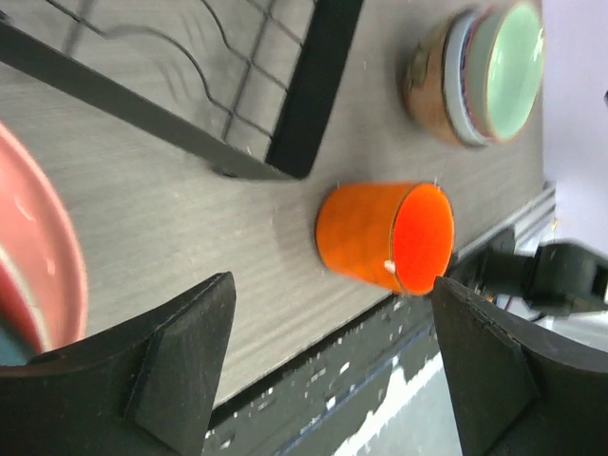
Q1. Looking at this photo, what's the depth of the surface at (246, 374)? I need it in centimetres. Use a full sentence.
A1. From the viewpoint of this photo, the surface at (246, 374) is 31.5 cm away.

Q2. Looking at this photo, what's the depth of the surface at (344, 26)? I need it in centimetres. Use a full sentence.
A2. From the viewpoint of this photo, the surface at (344, 26) is 27.1 cm away.

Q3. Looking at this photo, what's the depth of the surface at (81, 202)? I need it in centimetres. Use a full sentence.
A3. From the viewpoint of this photo, the surface at (81, 202) is 23.3 cm away.

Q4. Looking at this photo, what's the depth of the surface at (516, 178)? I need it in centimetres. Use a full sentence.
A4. From the viewpoint of this photo, the surface at (516, 178) is 61.8 cm away.

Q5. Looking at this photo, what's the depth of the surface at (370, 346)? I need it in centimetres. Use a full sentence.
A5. From the viewpoint of this photo, the surface at (370, 346) is 41.1 cm away.

